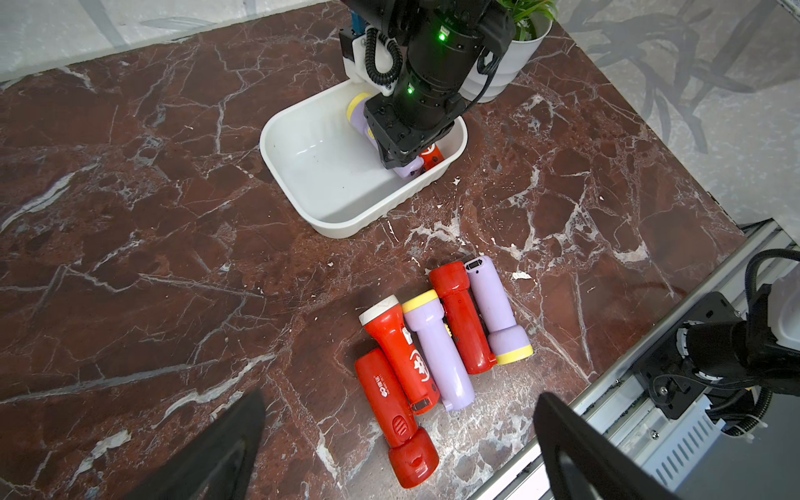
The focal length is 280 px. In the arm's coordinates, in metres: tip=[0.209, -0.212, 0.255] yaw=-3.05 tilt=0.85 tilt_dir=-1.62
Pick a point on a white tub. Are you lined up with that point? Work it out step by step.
White tub: pixel (303, 173)
Going straight down, the gripper lands at: (365, 378)
Offset right in the picture ≈ -0.094 m
Offset up in the picture ≈ 0.244 m
Picture right, in the arm's axes = (cos(yaw), sin(yaw)) = (cos(-3.05), sin(-3.05)) = (-0.996, -0.091)
Picture up, in the arm's axes = (-sin(yaw), cos(yaw)) = (0.091, -0.996)
Move = offset right · picture right + offset up · picture up = -0.094 · (-0.996, -0.091) + 0.244 · (0.091, -0.996) = (0.116, -0.234) m
Goal = tip + move = (0.209, -0.212) + (0.116, -0.234) = (0.325, -0.446) m
Distance to move = √(0.116² + (-0.234)²) = 0.261 m
Lined up (within 0.02 m)? 0.261 ≥ 0.02, so no
